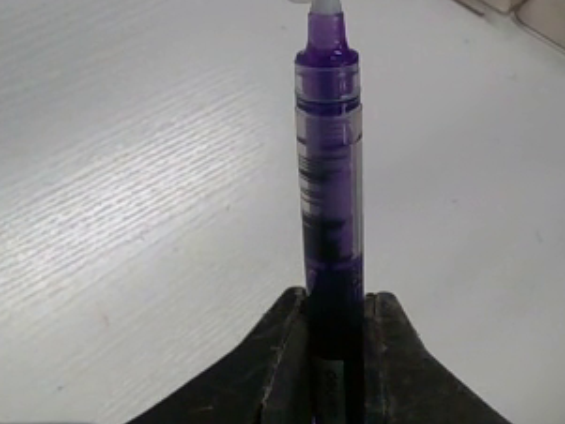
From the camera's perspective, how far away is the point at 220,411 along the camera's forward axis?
0.086m

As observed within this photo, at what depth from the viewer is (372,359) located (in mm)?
103

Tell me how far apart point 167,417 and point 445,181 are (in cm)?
40.1

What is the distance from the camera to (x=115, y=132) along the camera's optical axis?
1.330ft

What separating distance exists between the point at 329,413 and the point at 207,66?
33.4cm

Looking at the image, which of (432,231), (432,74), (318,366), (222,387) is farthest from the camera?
(432,74)

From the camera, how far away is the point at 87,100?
1.337 ft

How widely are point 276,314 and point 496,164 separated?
390mm

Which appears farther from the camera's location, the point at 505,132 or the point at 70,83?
the point at 505,132

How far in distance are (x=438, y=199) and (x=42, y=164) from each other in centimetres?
23.1

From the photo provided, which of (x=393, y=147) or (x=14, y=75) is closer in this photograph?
(x=14, y=75)

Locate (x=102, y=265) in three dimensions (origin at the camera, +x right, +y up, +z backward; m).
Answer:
(-0.088, -0.027, -0.376)

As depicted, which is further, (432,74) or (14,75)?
(432,74)

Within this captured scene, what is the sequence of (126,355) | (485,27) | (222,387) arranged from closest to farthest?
(222,387)
(126,355)
(485,27)

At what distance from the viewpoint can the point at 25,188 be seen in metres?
0.378

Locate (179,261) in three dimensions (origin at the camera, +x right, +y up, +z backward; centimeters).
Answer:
(-5.2, -2.6, -38.9)

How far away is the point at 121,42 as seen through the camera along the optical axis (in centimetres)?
42.7

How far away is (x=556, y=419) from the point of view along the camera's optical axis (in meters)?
0.427

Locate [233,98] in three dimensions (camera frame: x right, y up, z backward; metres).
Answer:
(-0.027, 0.066, -0.437)

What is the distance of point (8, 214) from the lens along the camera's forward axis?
37.1 cm

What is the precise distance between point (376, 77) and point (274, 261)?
0.495ft

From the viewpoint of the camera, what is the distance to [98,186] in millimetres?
391

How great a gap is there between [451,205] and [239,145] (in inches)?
5.51
